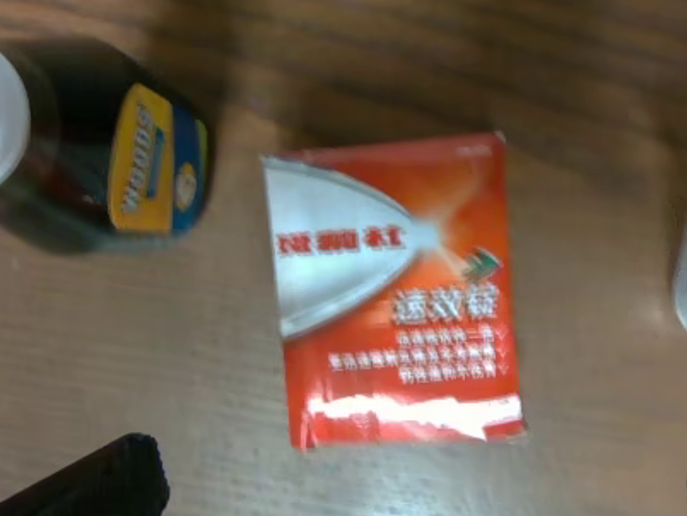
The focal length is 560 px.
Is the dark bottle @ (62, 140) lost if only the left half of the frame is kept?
No.
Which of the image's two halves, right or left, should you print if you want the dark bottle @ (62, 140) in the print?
Left.
